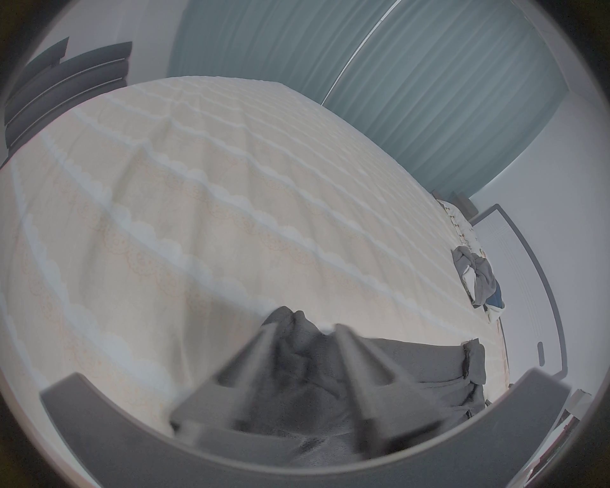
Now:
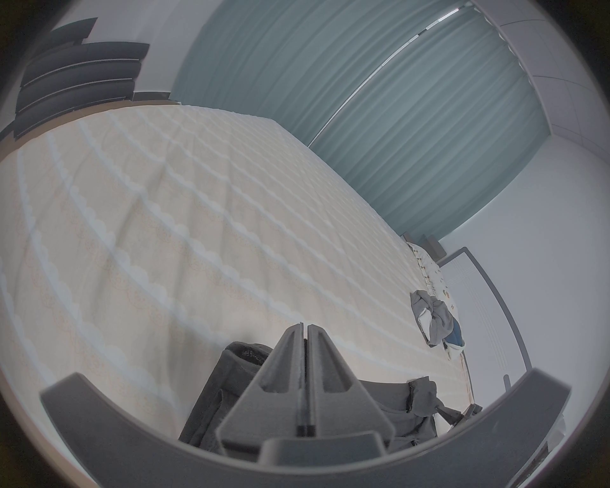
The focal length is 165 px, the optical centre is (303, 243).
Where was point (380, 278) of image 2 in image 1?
[423, 232]
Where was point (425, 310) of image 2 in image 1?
[468, 267]
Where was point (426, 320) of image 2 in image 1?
[470, 278]
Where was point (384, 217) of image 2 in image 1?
[411, 175]
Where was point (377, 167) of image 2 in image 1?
[399, 121]
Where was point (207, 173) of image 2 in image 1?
[220, 123]
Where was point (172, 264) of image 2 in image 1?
[187, 213]
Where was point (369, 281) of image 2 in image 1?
[414, 233]
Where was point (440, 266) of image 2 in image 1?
[473, 225]
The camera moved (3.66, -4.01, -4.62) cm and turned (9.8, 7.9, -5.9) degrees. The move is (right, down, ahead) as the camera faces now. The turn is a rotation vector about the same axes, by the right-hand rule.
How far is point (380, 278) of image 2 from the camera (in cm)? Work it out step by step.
Match in image 1: (423, 232)
Lens distortion: too large to triangulate
Depth: about 49.6 cm
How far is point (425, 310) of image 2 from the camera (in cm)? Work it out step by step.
Match in image 1: (468, 267)
Lens distortion: too large to triangulate
Depth: about 52.7 cm
